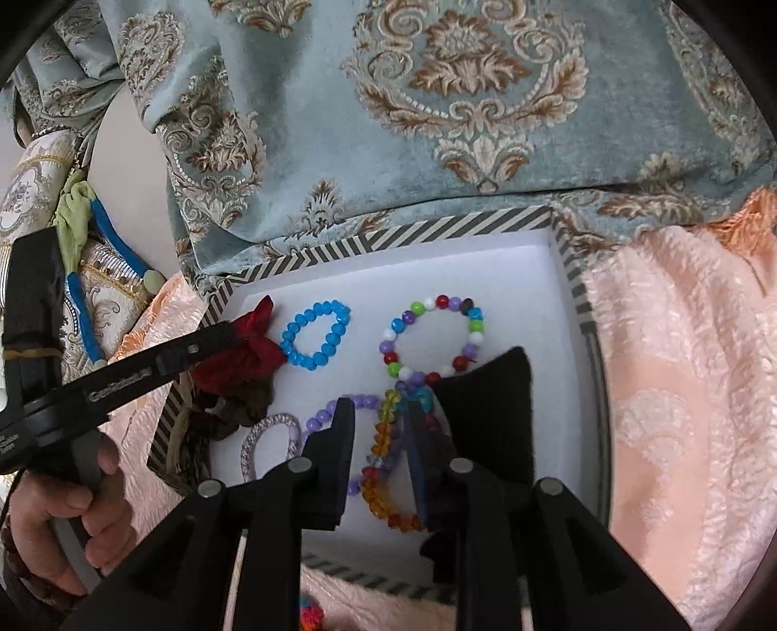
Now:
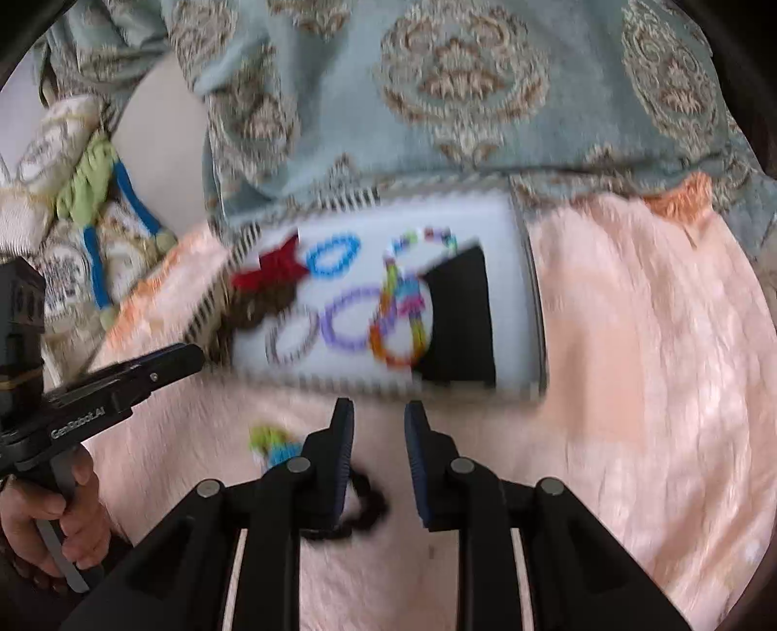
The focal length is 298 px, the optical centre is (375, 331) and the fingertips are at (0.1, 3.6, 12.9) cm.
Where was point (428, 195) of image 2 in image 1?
[437, 238]
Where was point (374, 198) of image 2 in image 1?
[363, 247]
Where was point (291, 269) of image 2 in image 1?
[264, 353]
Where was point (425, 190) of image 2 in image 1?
[433, 232]
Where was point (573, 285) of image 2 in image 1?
[645, 392]
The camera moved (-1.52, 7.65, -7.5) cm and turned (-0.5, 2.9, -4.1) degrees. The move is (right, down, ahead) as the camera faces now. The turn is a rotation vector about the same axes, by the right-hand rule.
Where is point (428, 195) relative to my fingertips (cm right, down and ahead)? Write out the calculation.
Same point in image 1: (437, 238)
Lens distortion: too large to triangulate
Estimated depth ≈ 29.4 cm
Right of the camera ≈ 5.7 cm
Down from the camera ≈ -14.6 cm
Offset = (right, down, depth) - fingertips = (5.7, -14.6, 29.4) - (0.1, 3.6, 12.9) = (5.6, -18.2, 16.5) cm
Would the fingertips close on that exact spot? no
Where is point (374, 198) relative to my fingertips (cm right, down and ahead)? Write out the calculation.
Same point in image 1: (363, 247)
Lens distortion: too large to triangulate
Estimated depth ≈ 31.2 cm
Right of the camera ≈ -0.1 cm
Down from the camera ≈ -15.0 cm
Offset = (right, down, depth) - fingertips = (-0.1, -15.0, 31.2) - (0.1, 3.6, 12.9) = (-0.2, -18.6, 18.3) cm
Would the fingertips close on that exact spot? no
